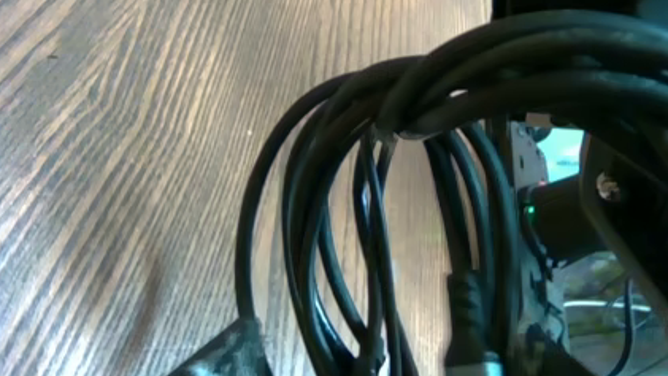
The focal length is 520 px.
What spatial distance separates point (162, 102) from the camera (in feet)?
0.751

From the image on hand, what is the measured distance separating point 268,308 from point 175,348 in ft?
0.152

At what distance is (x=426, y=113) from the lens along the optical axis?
0.290 ft

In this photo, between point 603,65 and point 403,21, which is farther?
point 403,21

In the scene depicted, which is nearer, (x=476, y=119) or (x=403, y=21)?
(x=476, y=119)

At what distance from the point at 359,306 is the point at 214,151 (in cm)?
10.8

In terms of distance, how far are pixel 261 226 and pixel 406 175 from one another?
13.4cm

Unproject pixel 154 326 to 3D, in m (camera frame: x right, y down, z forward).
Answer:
(-0.064, 0.050, 0.197)

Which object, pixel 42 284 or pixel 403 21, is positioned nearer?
pixel 42 284

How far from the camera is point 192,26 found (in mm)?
254

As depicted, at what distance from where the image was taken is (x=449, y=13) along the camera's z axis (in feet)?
1.634

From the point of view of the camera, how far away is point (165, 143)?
22.3 centimetres

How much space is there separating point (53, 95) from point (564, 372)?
19.3 cm

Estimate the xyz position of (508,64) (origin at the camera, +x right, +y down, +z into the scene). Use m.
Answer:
(0.028, -0.020, 0.079)

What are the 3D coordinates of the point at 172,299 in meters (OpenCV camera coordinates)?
(-0.060, 0.042, 0.205)

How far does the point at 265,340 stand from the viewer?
228 millimetres

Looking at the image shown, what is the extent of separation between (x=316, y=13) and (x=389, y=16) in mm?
92

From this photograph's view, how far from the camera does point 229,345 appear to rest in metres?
0.083

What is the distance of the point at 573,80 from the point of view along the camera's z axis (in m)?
0.074

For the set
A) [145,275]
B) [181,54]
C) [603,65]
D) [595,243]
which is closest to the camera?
[603,65]

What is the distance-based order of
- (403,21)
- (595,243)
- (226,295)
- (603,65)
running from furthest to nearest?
(403,21) > (595,243) > (226,295) > (603,65)

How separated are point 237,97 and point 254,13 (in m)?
0.059

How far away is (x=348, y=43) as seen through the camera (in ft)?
1.140
